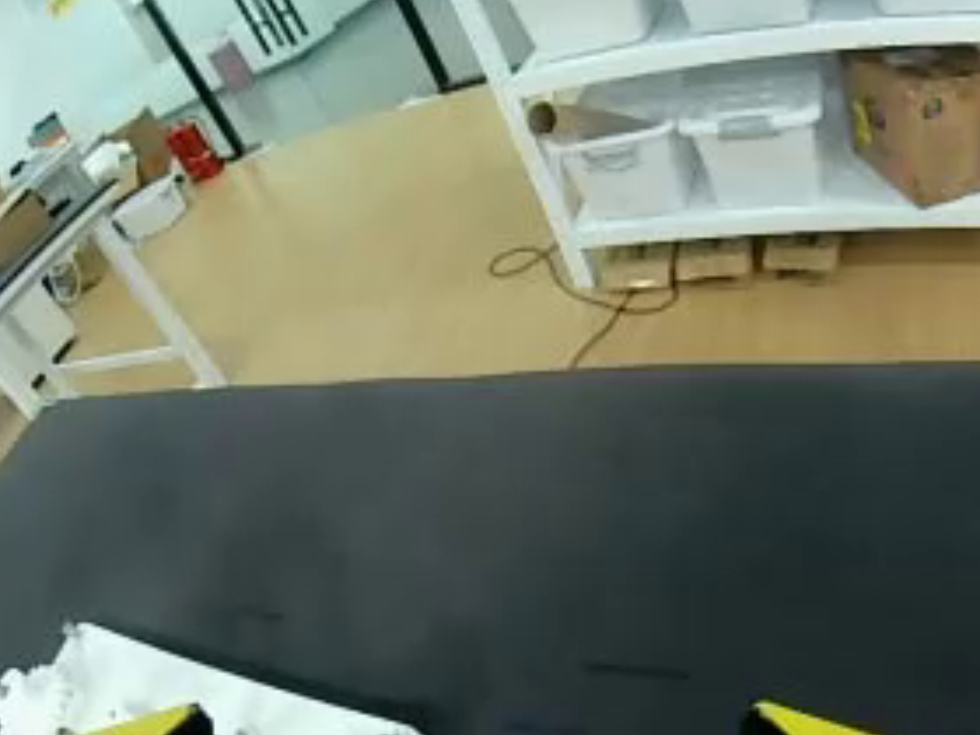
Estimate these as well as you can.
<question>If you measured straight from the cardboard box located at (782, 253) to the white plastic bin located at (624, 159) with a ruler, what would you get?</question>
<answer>The cardboard box located at (782, 253) and the white plastic bin located at (624, 159) are 0.390 meters apart.</answer>
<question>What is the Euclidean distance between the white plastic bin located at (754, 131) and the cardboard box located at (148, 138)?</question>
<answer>A straight line from the white plastic bin located at (754, 131) to the cardboard box located at (148, 138) would be 3.395 meters long.</answer>
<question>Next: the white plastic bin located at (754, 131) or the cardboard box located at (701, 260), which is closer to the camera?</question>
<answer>Comparing how far the white plastic bin located at (754, 131) and the cardboard box located at (701, 260) are from the camera, the nearer is the white plastic bin.</answer>
